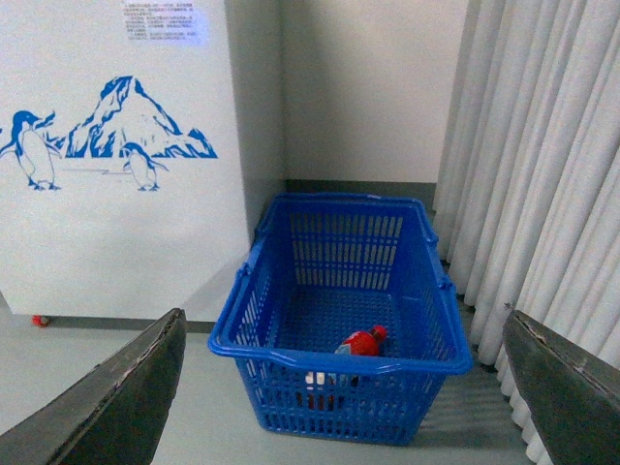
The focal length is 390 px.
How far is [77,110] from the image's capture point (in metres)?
0.567

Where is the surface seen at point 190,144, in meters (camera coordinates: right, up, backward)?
(-0.185, 0.143, -0.595)

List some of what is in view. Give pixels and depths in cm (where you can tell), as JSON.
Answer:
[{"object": "grey floor", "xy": [86, 338]}, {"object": "drink", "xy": [360, 342], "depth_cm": 75.4}, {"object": "pale pleated curtain", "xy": [542, 174], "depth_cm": 55.6}, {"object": "blue plastic basket", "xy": [345, 243], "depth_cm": 91.5}, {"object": "fridge", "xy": [116, 223]}]

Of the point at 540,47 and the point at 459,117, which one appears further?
the point at 459,117

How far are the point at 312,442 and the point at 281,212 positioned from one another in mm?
448

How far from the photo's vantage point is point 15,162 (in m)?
0.612

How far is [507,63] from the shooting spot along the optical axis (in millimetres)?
660

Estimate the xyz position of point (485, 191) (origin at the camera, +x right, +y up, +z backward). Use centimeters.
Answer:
(35.9, 9.4, -78.6)

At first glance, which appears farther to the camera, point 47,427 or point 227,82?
point 227,82

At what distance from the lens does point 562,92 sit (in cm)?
50.5

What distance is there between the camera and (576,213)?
19.55 inches

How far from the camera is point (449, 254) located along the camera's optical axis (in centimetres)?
100.5

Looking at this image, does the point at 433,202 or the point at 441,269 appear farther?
the point at 433,202

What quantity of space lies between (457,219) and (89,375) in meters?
0.971

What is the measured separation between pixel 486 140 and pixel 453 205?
26.5 cm

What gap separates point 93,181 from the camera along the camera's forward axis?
0.627 meters

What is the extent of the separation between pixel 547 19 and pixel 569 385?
65.0 centimetres

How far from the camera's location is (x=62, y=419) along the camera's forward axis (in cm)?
6.4
